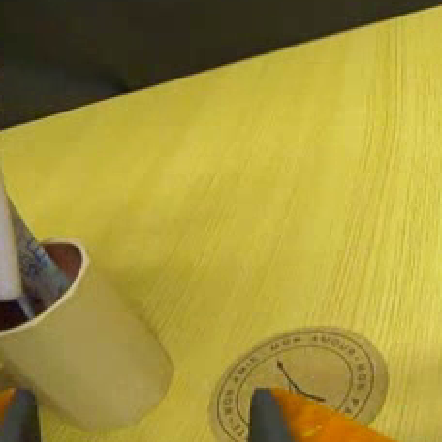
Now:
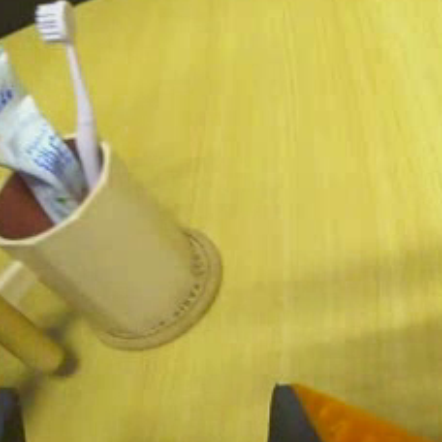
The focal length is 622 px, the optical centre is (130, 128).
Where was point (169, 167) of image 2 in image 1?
[326, 257]
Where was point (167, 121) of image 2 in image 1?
[329, 201]
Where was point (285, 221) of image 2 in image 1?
out of view
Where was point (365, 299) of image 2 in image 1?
out of view
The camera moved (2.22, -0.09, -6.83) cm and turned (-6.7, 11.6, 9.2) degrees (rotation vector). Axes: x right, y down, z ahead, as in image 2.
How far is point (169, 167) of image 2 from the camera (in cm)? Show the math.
Same point in image 1: (326, 257)
Lens distortion: too large to triangulate
Depth ≈ 42.4 cm
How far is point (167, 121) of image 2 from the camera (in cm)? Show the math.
Same point in image 1: (329, 201)
Lens distortion: too large to triangulate
Depth ≈ 46.6 cm
